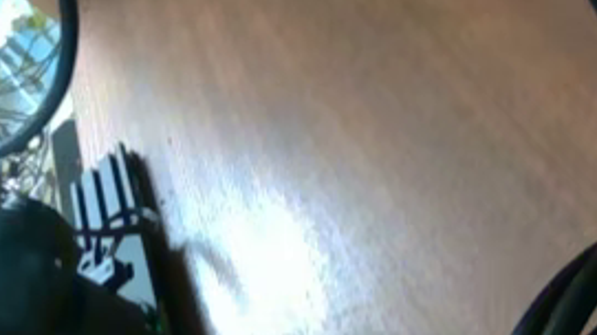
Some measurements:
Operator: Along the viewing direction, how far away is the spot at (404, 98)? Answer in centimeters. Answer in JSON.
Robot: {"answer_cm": 44.6}
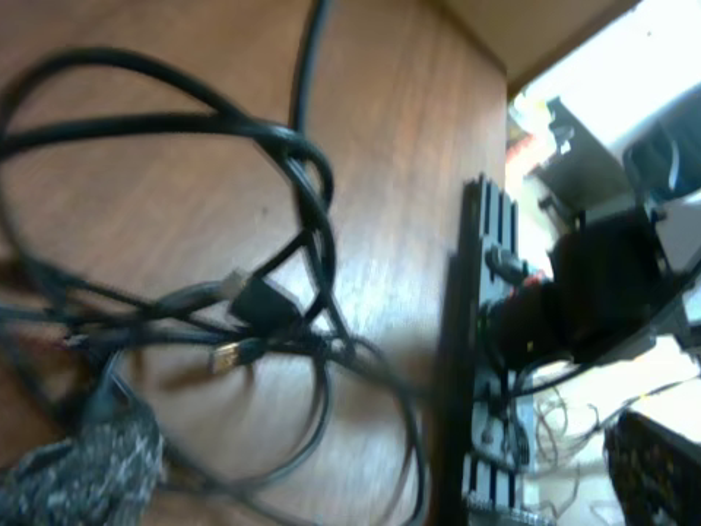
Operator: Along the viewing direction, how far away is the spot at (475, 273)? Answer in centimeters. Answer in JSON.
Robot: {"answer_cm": 41.6}
